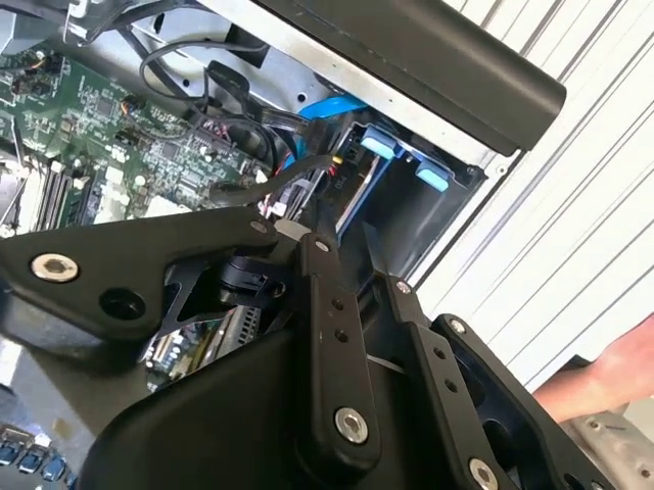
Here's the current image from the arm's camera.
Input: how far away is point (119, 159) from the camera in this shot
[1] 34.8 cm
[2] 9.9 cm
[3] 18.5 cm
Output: 1
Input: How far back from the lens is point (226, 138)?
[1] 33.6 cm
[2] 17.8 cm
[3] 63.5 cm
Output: 1
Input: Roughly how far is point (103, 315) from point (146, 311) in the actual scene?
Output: 0.7 cm
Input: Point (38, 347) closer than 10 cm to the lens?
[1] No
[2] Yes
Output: 2
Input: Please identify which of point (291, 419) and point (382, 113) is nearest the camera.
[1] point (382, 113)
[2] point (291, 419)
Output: 2
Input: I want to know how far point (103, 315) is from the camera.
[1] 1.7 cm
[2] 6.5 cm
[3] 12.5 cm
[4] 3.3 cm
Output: 2
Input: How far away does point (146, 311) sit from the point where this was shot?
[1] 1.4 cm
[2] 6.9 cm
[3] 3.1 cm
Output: 2
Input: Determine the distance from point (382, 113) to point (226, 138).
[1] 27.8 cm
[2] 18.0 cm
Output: 2
